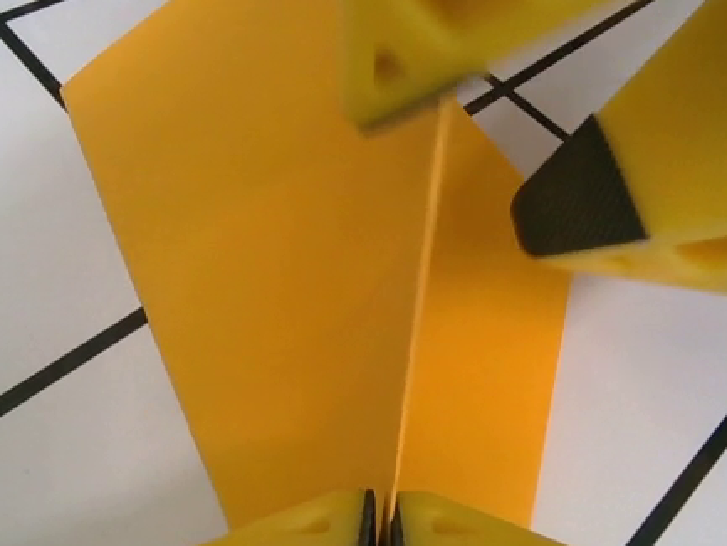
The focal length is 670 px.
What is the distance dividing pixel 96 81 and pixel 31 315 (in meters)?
0.065

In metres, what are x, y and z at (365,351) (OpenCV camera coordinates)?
(0.000, 0.016, 0.136)

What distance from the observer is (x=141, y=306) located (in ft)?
0.461

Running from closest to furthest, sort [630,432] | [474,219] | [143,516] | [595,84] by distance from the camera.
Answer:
1. [143,516]
2. [630,432]
3. [474,219]
4. [595,84]

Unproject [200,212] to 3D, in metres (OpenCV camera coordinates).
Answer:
(-0.036, -0.013, 0.147)

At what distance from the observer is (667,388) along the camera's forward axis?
0.145 meters

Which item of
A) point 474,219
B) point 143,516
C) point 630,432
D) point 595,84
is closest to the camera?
point 143,516

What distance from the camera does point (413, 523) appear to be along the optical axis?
7.8 centimetres

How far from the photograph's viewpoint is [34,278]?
14.0 centimetres

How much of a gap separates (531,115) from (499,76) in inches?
0.65

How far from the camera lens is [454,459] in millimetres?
130

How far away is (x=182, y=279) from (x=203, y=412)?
1.15 inches

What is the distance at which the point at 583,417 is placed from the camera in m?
0.139

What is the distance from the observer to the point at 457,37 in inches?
2.72

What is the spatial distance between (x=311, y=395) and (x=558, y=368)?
55 millimetres

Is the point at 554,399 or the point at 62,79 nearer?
the point at 554,399

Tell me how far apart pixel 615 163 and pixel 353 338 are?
0.061m

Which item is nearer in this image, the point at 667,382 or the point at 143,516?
the point at 143,516

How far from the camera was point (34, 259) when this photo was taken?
143 millimetres

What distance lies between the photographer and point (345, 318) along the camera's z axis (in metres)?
0.140

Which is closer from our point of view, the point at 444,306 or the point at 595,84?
the point at 444,306

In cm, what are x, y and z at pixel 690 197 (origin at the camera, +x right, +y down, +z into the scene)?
(4.6, -1.1, 9.3)
